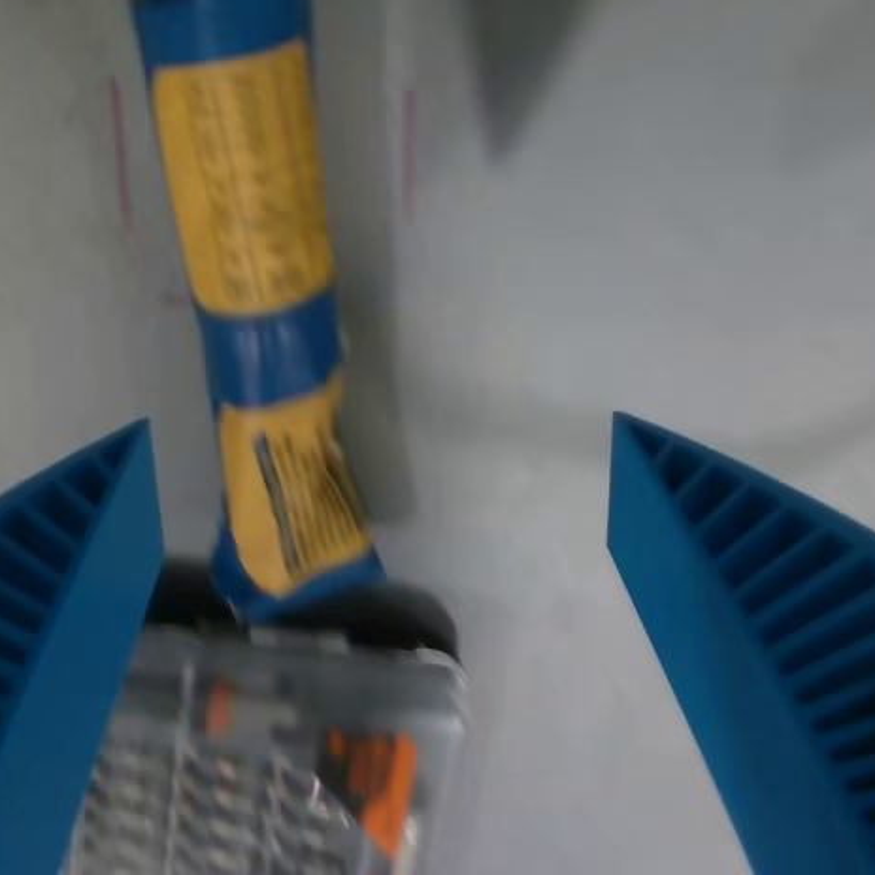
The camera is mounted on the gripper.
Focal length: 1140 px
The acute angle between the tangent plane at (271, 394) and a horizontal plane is 7 degrees.
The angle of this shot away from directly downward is 24 degrees.
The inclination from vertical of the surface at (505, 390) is 90 degrees.
